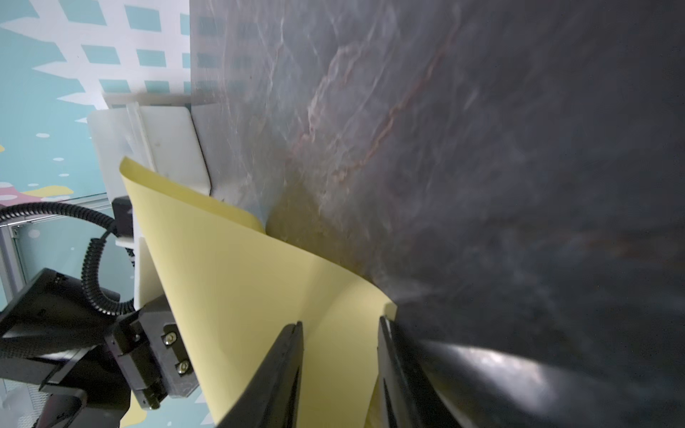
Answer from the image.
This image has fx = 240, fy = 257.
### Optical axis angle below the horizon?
around 33°

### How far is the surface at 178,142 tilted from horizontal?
around 87°

